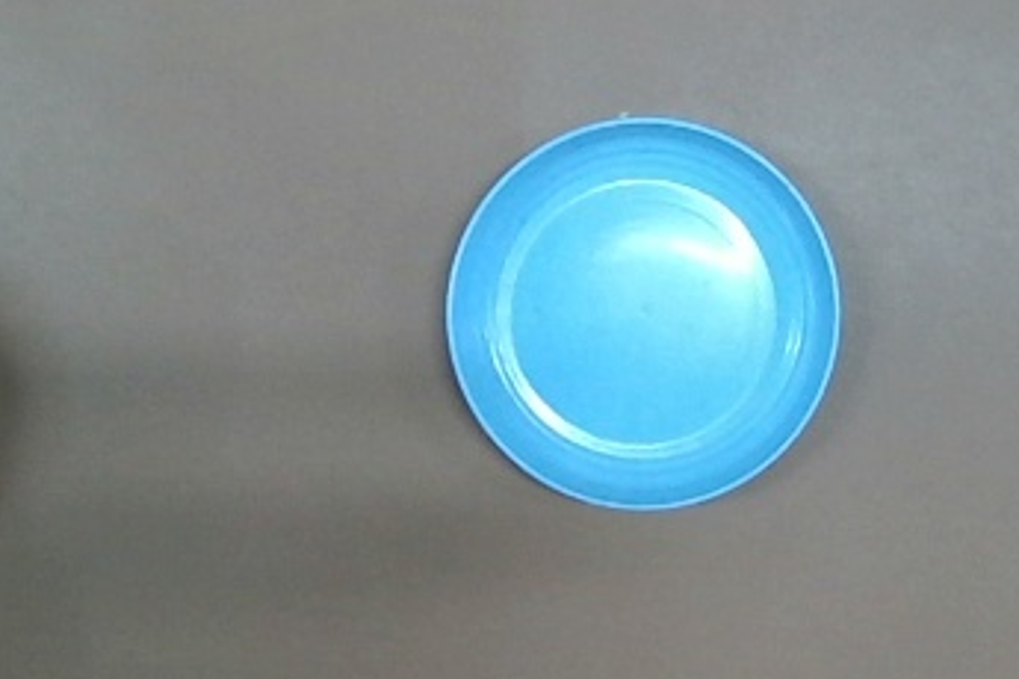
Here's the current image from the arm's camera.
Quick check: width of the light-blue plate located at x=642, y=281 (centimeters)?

About 20 centimeters.

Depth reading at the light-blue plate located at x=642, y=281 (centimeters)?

About 59 centimeters.

